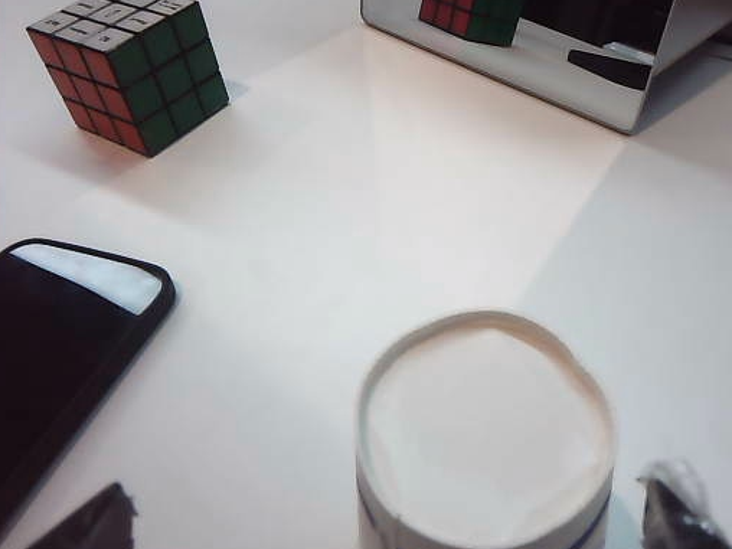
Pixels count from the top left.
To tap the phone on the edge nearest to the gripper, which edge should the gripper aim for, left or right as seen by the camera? right
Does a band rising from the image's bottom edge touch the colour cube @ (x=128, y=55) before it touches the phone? no
